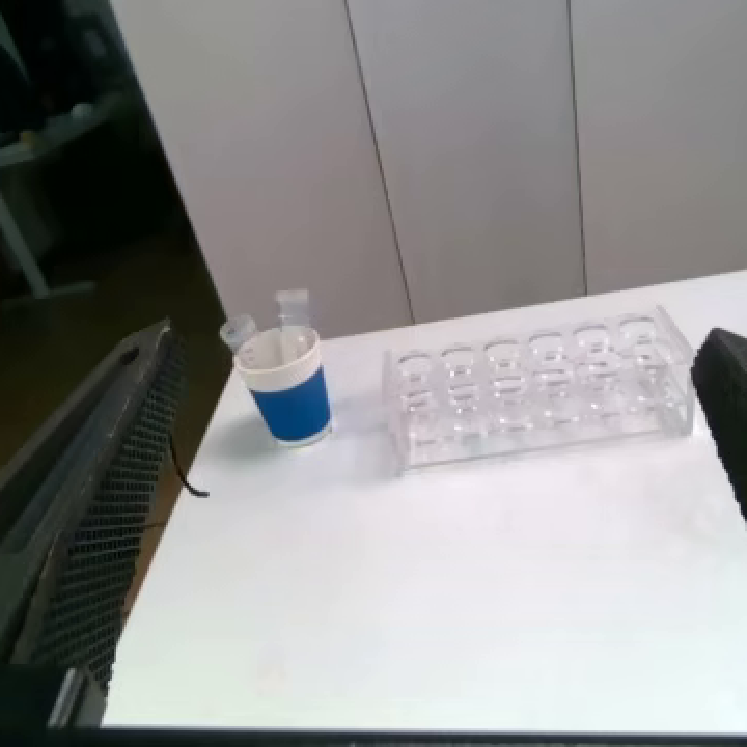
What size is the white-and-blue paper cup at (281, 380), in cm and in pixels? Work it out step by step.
Actual size ~ 10.7 cm
Endpoints: (273, 328), (292, 445)
Apparent size = sqrt((292 - 273)**2 + (445 - 328)**2) = 119 px
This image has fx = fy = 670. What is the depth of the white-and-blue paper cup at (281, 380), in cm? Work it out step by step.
Depth = focal length * actual size / apparent size = 670 * 10.7 / 119 = 60.2 cm
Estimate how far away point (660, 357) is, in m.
0.50
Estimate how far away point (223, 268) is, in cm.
137.1
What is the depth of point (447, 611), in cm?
43.7
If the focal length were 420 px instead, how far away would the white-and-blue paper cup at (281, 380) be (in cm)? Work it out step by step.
Depth = focal length * actual size / apparent size = 420 * 10.7 / 119 = 37.8 cm
